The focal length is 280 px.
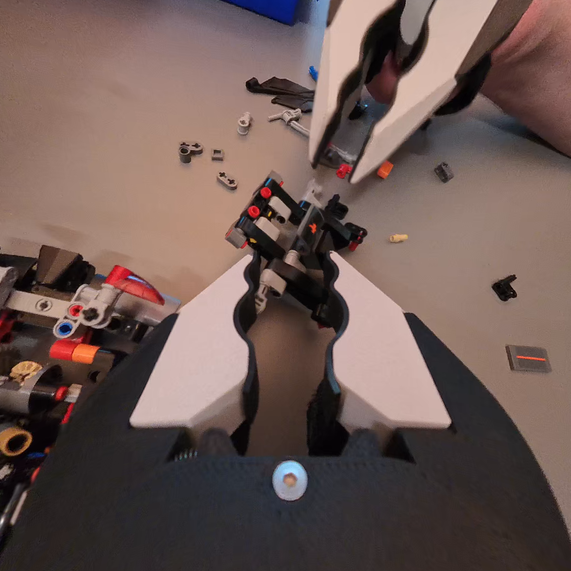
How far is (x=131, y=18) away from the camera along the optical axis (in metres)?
0.225

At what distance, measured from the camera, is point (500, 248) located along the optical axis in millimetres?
226

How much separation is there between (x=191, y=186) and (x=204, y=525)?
182mm

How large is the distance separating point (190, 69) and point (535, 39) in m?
0.250

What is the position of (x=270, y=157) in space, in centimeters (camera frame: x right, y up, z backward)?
(-1.0, 9.5, -20.9)

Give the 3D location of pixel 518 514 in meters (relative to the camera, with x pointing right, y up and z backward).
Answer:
(0.040, -0.039, -0.048)

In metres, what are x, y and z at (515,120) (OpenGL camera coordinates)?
(0.245, 0.176, -0.293)

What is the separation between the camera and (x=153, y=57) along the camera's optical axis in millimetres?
216

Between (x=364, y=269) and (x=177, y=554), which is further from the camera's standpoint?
(x=364, y=269)

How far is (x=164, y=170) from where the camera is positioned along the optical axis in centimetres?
18.7

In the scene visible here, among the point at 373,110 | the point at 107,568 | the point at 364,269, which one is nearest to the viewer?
the point at 107,568

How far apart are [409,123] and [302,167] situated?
88 mm

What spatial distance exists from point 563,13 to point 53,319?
0.367m

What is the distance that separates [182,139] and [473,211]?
0.774 feet

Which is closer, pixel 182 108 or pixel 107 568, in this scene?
pixel 107 568

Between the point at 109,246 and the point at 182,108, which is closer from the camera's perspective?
the point at 109,246

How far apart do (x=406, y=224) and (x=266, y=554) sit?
21.5 cm

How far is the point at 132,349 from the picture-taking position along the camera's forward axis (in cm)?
14.7

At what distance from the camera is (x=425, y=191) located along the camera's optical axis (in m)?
0.230

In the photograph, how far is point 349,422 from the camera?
0.232ft

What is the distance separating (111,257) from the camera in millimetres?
161

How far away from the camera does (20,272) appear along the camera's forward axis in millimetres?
126

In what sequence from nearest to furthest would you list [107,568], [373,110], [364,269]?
[107,568] → [364,269] → [373,110]
